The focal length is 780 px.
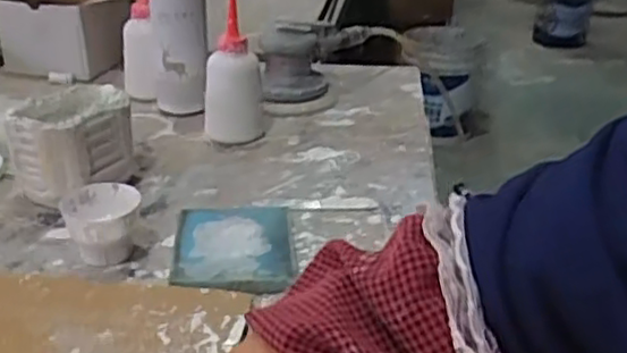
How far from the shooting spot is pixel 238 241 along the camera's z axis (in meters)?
0.626

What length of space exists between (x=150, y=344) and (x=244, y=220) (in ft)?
0.566

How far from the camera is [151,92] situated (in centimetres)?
93.0

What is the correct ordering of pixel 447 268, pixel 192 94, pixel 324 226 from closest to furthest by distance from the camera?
pixel 447 268
pixel 324 226
pixel 192 94

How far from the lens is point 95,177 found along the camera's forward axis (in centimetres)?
69.8

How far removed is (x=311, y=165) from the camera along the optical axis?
2.621ft

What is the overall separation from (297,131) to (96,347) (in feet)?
1.377

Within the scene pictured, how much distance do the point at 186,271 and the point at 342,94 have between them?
44.1cm

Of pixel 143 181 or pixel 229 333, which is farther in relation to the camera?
pixel 143 181

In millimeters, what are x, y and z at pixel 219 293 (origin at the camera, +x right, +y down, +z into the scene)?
(-70, 86, 567)

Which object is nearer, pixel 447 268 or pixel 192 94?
pixel 447 268

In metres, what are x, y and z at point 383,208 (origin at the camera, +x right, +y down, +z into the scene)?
(0.063, 0.029, 0.708)

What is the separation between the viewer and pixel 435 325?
288mm

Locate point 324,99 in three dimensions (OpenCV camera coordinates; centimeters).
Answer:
(1.3, -9.2, 94.0)

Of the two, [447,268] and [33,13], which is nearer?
[447,268]

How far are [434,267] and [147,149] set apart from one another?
0.586 m

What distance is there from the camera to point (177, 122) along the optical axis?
899mm

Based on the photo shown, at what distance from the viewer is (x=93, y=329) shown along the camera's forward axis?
531 millimetres

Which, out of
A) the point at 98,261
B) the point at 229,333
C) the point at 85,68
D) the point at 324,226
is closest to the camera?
the point at 229,333

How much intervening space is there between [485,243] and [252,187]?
472 millimetres

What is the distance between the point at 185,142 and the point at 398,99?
0.268 metres

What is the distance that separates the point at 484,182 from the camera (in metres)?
2.818

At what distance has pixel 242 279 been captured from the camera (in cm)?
58.2
